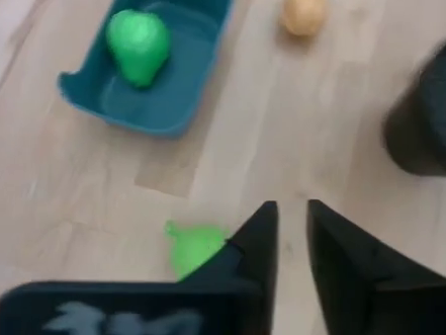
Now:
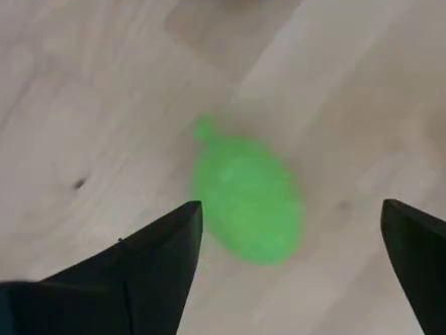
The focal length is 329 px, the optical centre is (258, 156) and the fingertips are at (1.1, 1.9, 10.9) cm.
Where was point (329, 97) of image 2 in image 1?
[244, 183]
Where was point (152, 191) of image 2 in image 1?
[147, 273]
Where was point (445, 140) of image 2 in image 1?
[331, 177]
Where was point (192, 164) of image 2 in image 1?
[169, 251]
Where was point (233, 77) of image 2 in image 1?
[182, 195]
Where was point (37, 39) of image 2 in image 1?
[72, 216]
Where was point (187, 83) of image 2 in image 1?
[157, 208]
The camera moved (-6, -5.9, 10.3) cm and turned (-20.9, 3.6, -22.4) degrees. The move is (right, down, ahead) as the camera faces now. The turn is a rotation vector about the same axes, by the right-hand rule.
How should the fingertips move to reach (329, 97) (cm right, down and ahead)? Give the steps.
Same point in image 1: (244, 183)
Lens distortion: small
Corrected for the turn = (244, 183) rotated by (20.9, -3.6, 22.4) degrees = (237, 51)
Parallax in x = 237 - 329 = -92 px
Pixels from centre = 237 - 258 = -21 px
Depth = (focal length * move right - pixels from centre * move ahead) / parallax = (329 * (-6) - (-21) * 10.3) / (-92) = (-1974 - (-216.3)) / (-92) = -1757.7 / (-92) = 19.1 cm
Right of the camera = (x - centre x) * depth / focal length = (329 - 258) * 19.1 / 329 = 4.1 cm
Down from the camera = (y - centre y) * depth / focal length = (97 - 156) * 19.1 / 329 = -3.4 cm
From the fingertips = (right, down, depth) - fingertips = (4.1, -3.4, 19.1) - (1.1, 1.9, 10.9) = (3.0, -5.3, 8.2) cm
Between the fingers? no
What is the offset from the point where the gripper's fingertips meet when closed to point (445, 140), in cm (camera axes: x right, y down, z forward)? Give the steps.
Same point in image 1: (331, 177)
Lens distortion: small
Corrected for the turn = (331, 177) rotated by (20.9, -3.6, 22.4) degrees = (322, 81)
Parallax in x = 322 - 445 = -123 px
Pixels from centre = 322 - 258 = 64 px
Depth = (focal length * move right - pixels from centre * move ahead) / parallax = (329 * (-6) - 64 * 10.3) / (-123) = (-1974 - 659.2) / (-123) = -2633.2 / (-123) = 21.4 cm
Right of the camera = (x - centre x) * depth / focal length = (445 - 258) * 21.4 / 329 = 12.2 cm
Down from the camera = (y - centre y) * depth / focal length = (140 - 156) * 21.4 / 329 = -1.0 cm
From the fingertips = (right, down, depth) - fingertips = (12.2, -1.0, 21.4) - (1.1, 1.9, 10.9) = (11.1, -2.9, 10.5) cm
Between the fingers? no
